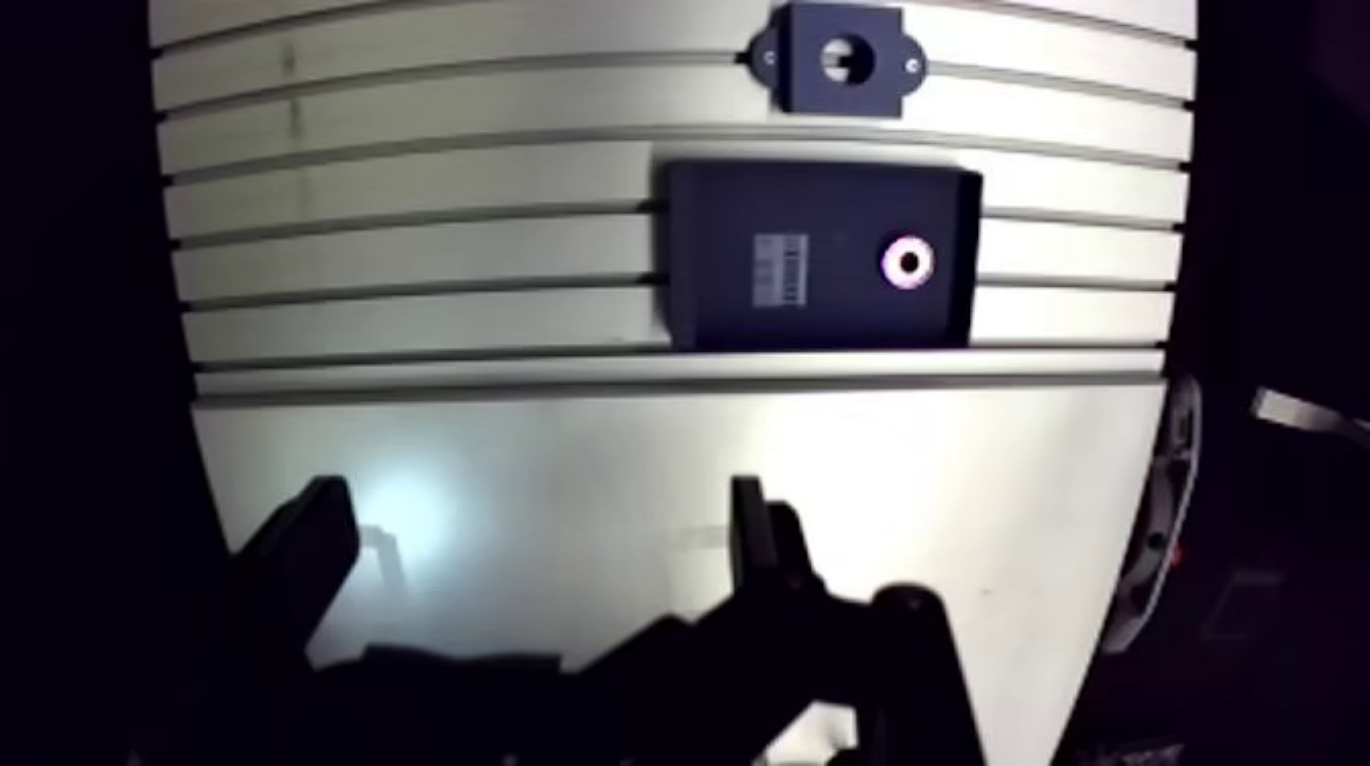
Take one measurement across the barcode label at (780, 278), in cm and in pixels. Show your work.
Physical size ≈ 4.9 cm
Opposite edges: (780, 235), (780, 306)
Apparent size = 306 − 235 = 71 px
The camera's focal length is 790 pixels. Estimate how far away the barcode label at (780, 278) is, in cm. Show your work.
Depth = focal length × physical size ÷ apparent size = 790 × 4.9 ÷ 71 = 54.5 cm
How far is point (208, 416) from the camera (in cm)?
53.9
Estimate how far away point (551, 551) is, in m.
0.59
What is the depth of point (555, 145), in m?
0.49
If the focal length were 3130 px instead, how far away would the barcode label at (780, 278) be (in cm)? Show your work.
Depth = focal length × physical size ÷ apparent size = 3130 × 4.9 ÷ 71 = 216.0 cm
